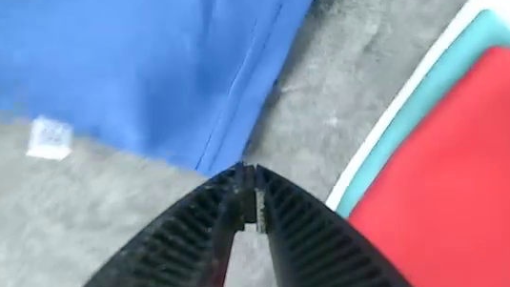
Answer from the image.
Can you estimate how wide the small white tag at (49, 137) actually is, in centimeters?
About 2.0 cm.
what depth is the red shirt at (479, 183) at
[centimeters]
17.3 cm from the camera.
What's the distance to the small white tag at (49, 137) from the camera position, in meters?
Its depth is about 0.204 m.
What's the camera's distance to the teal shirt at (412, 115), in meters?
That's 0.177 m.
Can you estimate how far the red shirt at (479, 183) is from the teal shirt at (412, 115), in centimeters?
Looks like 3.7 cm.
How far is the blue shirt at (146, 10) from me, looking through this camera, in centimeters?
18.4 cm or so.
